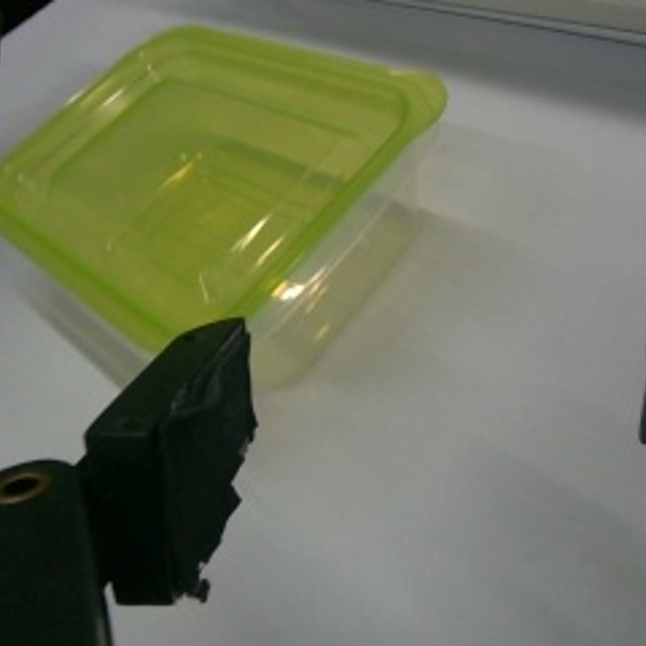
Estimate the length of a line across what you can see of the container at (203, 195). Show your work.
Actual size ≈ 15.2 cm
Opposite edges: (15, 149), (411, 241)
Size in the image = √((411 - 15)² + (241 - 149)²) = 407 px
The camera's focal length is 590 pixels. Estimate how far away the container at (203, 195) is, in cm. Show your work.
Distance from the camera = focal length × actual size / size in the image = 590 × 15.2 / 407 = 22.0 cm
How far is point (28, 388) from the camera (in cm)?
22.3
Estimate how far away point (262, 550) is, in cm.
16.3
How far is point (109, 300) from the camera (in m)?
0.161
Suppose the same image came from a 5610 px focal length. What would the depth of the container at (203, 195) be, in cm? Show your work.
Distance from the camera = focal length × actual size / size in the image = 5610 × 15.2 / 407 = 209.5 cm
